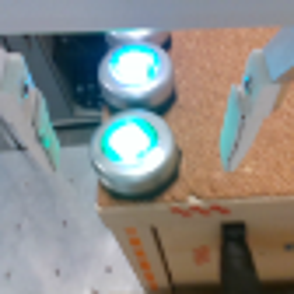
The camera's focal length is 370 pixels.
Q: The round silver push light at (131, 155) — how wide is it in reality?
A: 6.3cm
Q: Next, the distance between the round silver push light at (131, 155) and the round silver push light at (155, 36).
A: 14.7cm
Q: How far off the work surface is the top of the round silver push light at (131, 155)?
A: 47.2cm
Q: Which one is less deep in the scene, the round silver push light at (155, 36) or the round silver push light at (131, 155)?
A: the round silver push light at (131, 155)
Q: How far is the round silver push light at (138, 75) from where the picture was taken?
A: 31.4cm
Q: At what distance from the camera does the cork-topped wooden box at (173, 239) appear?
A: 35.5cm
